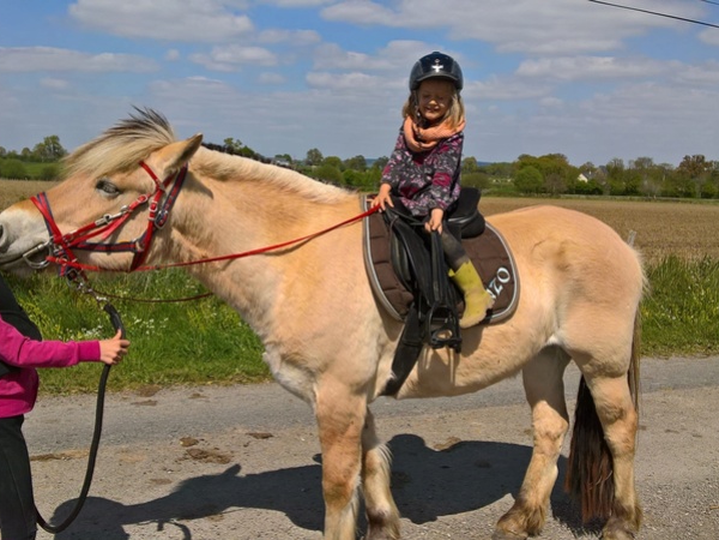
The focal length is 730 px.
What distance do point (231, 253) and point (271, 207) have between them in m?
0.33

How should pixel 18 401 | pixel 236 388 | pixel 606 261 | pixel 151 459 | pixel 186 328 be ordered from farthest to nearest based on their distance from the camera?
pixel 186 328, pixel 236 388, pixel 151 459, pixel 606 261, pixel 18 401

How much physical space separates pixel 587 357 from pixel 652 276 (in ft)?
27.0

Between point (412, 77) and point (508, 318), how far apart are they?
4.47ft

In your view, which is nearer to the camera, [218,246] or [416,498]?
[218,246]

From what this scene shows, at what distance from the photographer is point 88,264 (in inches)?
130

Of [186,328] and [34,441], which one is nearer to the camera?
[34,441]

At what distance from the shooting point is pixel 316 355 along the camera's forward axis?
3420mm

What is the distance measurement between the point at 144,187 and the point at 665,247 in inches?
952

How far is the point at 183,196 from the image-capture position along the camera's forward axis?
11.1ft

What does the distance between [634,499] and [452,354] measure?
1544 millimetres

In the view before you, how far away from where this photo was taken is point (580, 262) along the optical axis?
4.10 metres

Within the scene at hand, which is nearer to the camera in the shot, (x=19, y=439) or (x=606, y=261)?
(x=19, y=439)

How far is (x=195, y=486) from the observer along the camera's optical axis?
4607 millimetres

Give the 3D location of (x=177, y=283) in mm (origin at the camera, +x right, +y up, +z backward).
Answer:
(-2368, -180, -9443)

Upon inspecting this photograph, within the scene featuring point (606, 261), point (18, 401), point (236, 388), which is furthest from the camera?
point (236, 388)

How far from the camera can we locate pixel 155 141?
3.38 metres

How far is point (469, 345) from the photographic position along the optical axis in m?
3.86

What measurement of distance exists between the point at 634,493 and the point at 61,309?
20.3 ft

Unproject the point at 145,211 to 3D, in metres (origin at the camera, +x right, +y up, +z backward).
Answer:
(-0.98, 0.27, -3.33)

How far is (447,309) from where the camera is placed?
3599mm

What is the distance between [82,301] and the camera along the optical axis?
27.0 feet

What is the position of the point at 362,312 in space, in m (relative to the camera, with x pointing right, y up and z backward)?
(0.01, -0.20, -3.51)
